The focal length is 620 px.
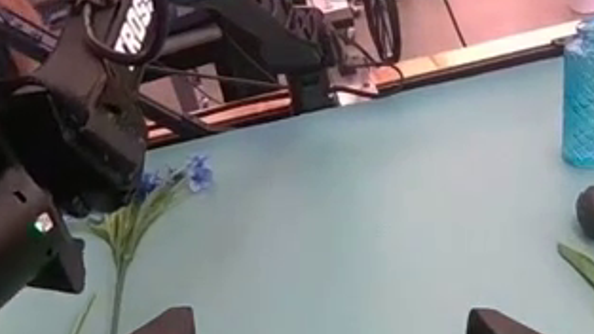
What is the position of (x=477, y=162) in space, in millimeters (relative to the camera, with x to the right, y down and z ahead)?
(191, -4, 665)

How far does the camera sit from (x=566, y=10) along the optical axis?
331.2 cm

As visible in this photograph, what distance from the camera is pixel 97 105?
0.903 feet

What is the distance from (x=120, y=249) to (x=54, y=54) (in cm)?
42.2

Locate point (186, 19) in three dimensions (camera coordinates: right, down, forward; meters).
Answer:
(-0.198, -0.260, 1.125)

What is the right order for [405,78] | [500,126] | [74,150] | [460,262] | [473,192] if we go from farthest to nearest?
[405,78] > [500,126] > [473,192] > [460,262] > [74,150]

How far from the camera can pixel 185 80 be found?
1.07 meters

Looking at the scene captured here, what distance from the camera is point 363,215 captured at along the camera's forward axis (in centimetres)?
62.6

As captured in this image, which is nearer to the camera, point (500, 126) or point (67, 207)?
point (67, 207)

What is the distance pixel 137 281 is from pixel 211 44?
1.979ft

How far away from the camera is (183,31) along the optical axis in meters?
1.13

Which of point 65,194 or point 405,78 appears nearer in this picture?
point 65,194

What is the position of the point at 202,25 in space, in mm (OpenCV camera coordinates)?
(-171, -250, 1129)

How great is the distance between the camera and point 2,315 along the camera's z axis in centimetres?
60.8

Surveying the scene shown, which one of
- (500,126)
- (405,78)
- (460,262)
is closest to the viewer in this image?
(460,262)

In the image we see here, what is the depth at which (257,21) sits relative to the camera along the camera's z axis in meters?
0.65

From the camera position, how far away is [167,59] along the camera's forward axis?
110.8 cm

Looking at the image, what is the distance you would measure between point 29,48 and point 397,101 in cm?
46.4

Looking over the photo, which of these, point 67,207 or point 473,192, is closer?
point 67,207

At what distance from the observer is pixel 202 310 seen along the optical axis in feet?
1.80

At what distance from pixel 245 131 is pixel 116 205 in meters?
0.55

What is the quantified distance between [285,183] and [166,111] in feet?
0.65

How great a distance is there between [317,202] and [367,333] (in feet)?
0.69
